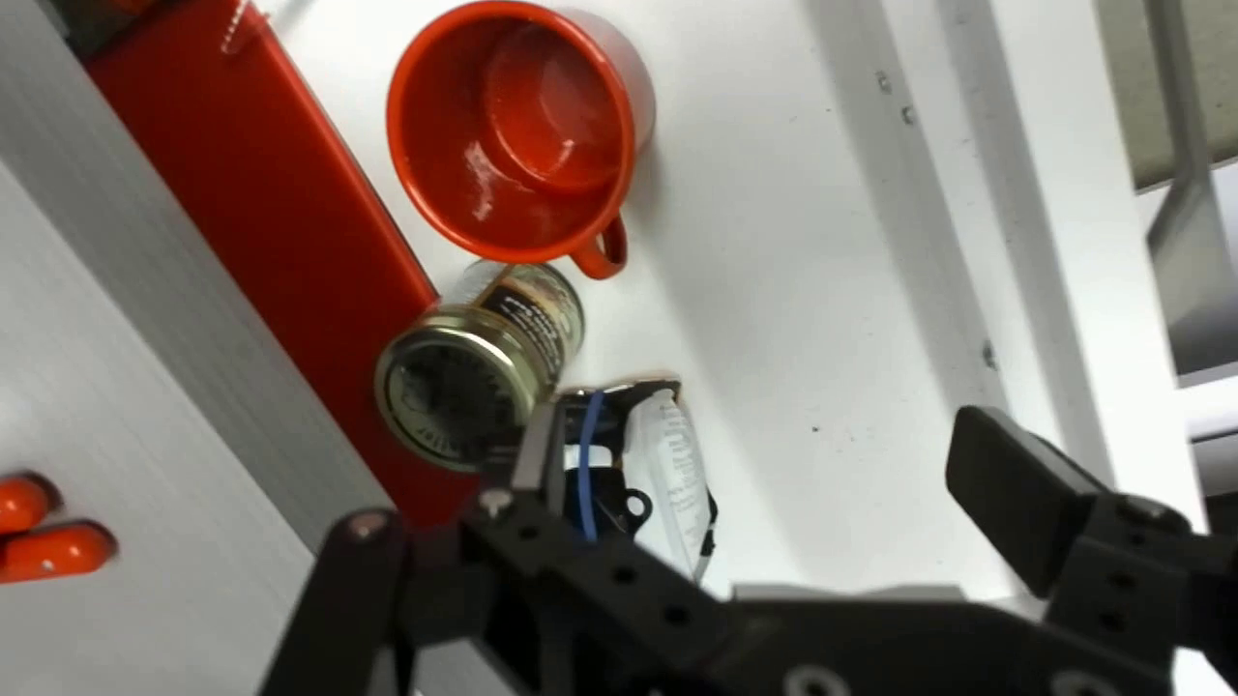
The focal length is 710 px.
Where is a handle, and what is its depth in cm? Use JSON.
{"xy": [600, 259], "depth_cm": 32.0}
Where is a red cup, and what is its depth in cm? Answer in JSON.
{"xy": [522, 88], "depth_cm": 30.8}
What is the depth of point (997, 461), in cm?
14.2
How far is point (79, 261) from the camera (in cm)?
18.4
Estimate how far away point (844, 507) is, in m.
0.384
